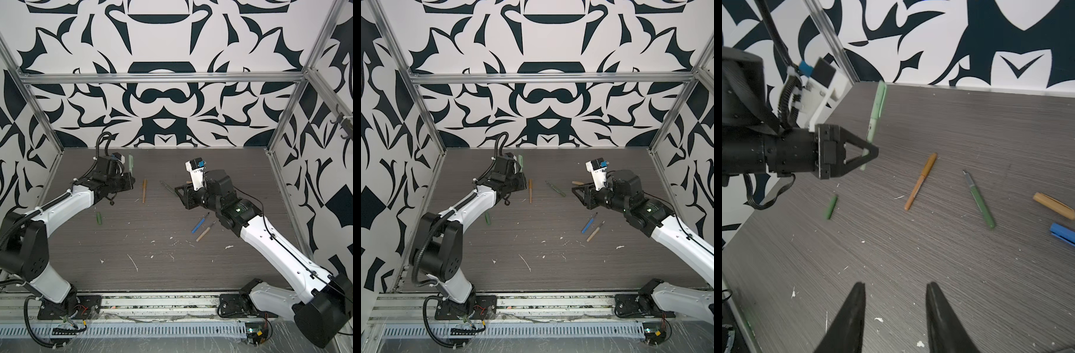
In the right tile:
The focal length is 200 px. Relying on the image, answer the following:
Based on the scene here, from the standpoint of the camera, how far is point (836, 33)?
69.0 cm

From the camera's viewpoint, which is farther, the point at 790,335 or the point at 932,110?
the point at 932,110

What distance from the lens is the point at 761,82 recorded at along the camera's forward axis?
0.684 ft

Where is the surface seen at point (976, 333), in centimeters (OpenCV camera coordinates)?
(11.1, 20.8, 27.8)

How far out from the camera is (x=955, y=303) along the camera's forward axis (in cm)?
30.5

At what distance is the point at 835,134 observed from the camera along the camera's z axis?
258 millimetres

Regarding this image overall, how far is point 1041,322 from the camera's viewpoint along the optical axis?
262 millimetres

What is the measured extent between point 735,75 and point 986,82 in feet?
1.78

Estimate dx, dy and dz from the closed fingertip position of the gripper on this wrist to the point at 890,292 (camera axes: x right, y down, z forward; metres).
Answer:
(-0.012, 0.140, 0.253)

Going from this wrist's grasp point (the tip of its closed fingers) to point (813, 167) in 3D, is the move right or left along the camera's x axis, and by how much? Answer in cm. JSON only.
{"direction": "left", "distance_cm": 11.3}

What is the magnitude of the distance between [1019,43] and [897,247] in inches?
18.81

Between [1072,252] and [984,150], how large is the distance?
218mm

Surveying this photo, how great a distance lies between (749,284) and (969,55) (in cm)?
75.8

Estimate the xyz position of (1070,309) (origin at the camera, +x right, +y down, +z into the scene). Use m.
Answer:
(0.224, 0.163, 0.258)

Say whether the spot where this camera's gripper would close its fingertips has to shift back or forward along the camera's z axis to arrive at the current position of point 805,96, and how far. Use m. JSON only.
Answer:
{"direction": "forward", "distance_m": 0.171}

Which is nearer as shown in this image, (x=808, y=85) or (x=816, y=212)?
(x=808, y=85)

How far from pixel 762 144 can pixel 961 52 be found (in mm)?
500

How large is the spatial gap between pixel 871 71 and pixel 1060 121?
61.0 centimetres

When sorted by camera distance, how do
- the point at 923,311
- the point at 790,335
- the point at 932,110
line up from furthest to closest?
the point at 932,110 → the point at 790,335 → the point at 923,311

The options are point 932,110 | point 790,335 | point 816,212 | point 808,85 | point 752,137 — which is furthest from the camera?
point 932,110

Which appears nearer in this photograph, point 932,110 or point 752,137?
point 752,137

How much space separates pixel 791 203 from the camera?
0.56 m

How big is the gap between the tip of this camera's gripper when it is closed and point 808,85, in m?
0.26

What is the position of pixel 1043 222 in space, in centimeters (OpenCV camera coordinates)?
(23.1, 7.0, 31.9)

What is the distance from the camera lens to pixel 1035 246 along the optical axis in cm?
30.6

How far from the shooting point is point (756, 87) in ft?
0.67

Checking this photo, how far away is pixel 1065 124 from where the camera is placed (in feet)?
1.28
